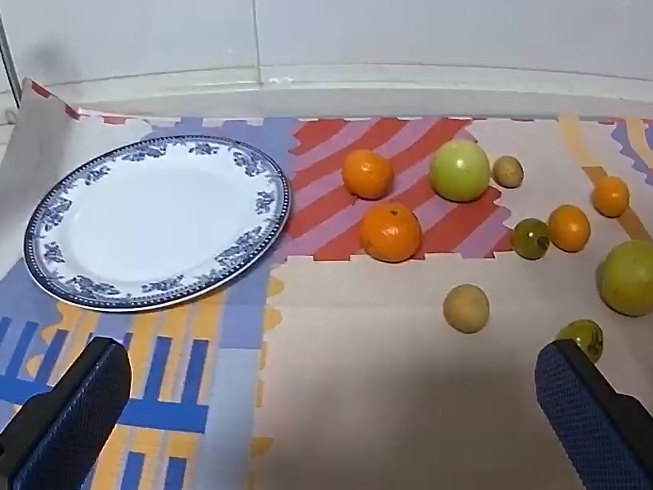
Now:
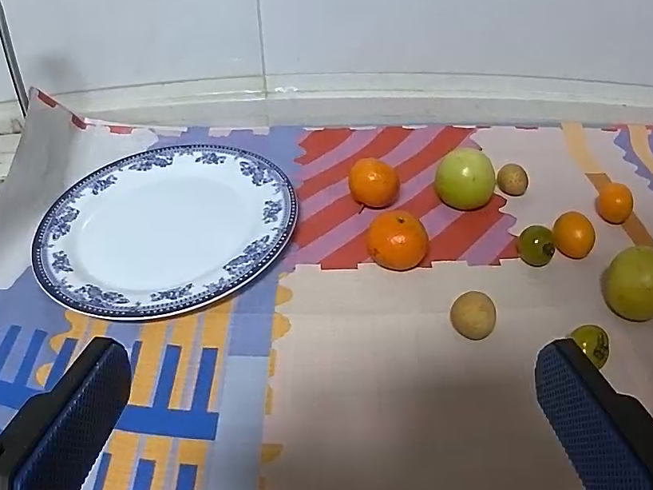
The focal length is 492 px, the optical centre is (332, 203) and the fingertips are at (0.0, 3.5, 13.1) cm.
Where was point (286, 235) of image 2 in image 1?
[279, 226]
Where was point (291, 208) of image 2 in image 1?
[284, 199]
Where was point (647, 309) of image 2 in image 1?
[642, 304]
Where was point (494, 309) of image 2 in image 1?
[487, 303]
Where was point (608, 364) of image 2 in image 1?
[602, 359]
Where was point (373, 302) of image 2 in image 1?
[366, 294]
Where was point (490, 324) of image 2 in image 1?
[483, 318]
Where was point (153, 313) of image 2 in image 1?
[144, 304]
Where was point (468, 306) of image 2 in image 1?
[461, 299]
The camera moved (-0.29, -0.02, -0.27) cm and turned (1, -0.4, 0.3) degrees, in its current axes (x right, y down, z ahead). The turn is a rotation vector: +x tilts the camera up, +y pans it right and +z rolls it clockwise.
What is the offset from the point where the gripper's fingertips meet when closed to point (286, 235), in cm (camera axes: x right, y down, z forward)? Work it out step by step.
Match in image 1: (279, 226)
Lens distortion: small
Without the rotation = (279, 226) rotated by (-1, 0.4, -0.3) degrees = (283, 235)
Shift in x = 283 - 286 = -3 px, too small to triangulate
Depth ≈ 35.0 cm
Right of the camera = (x - centre x) · depth / focal length = (286 - 332) · 35.0 / 492 = -3.3 cm
Down from the camera = (y - centre y) · depth / focal length = (235 - 203) · 35.0 / 492 = 2.3 cm
From the fingertips = (right, down, depth) - fingertips = (-3.3, 2.3, 35.0) - (0.0, 3.5, 13.1) = (-3.3, -1.2, 21.9) cm
If I closed now, would that point be between the fingertips? no
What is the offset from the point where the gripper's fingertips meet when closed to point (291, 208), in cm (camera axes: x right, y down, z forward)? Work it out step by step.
Match in image 1: (284, 199)
Lens distortion: small
Without the rotation = (284, 199) rotated by (-1, 0.4, -0.3) degrees = (287, 208)
Shift in x = 287 - 291 = -4 px, too small to triangulate
Depth ≈ 37.7 cm
Right of the camera = (x - centre x) · depth / focal length = (291 - 332) · 37.7 / 492 = -3.1 cm
Down from the camera = (y - centre y) · depth / focal length = (208 - 203) · 37.7 / 492 = 0.4 cm
From the fingertips = (right, down, depth) - fingertips = (-3.1, 0.4, 37.7) - (0.0, 3.5, 13.1) = (-3.1, -3.1, 24.6) cm
If I closed now, would that point be between the fingertips? no
